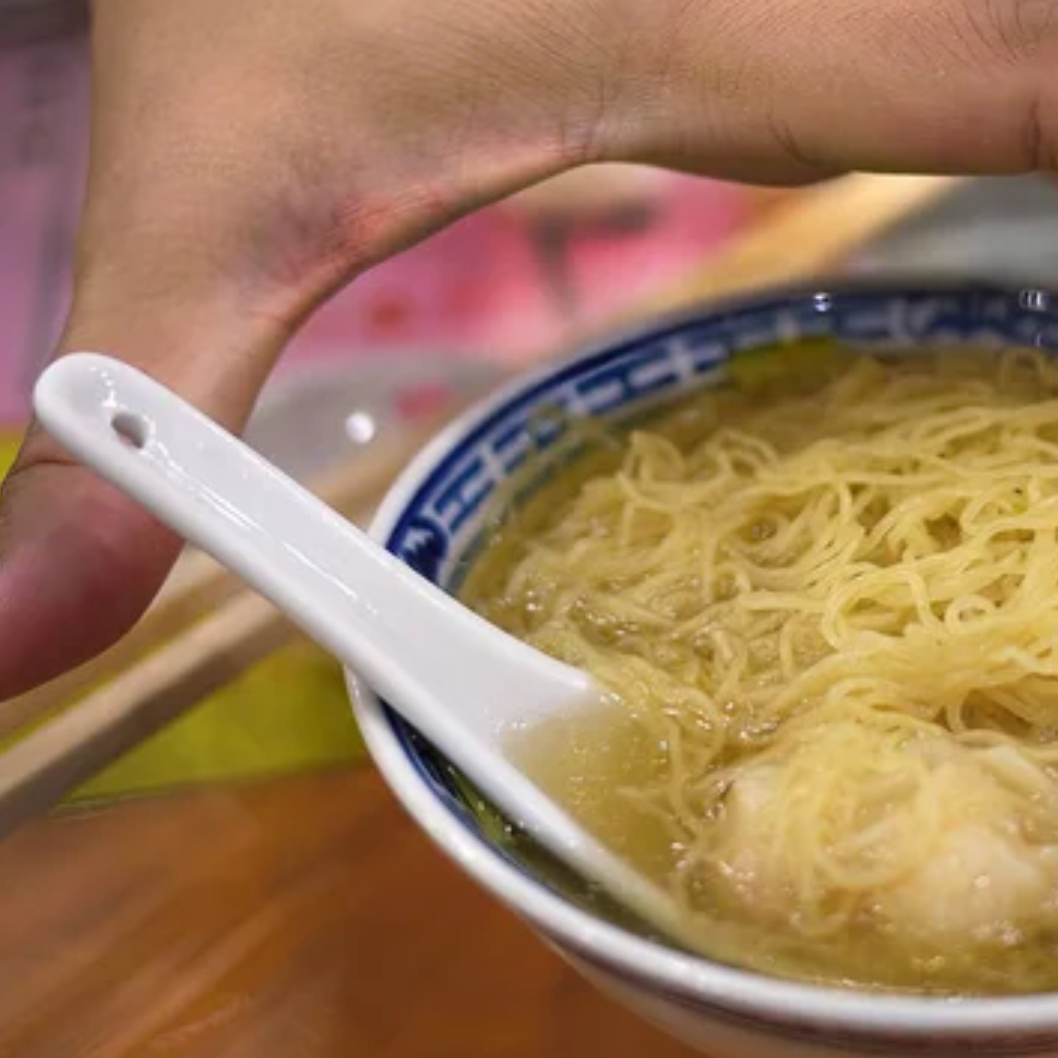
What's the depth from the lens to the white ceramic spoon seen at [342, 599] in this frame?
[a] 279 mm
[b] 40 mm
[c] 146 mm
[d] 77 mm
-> a
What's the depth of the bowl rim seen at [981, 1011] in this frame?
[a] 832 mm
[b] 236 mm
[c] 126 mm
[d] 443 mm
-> b
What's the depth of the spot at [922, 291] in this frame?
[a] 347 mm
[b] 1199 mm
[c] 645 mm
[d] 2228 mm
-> a
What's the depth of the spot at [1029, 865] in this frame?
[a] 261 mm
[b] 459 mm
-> a
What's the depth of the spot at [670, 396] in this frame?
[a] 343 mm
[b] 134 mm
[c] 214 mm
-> a
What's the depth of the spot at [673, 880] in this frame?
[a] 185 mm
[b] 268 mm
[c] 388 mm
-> b
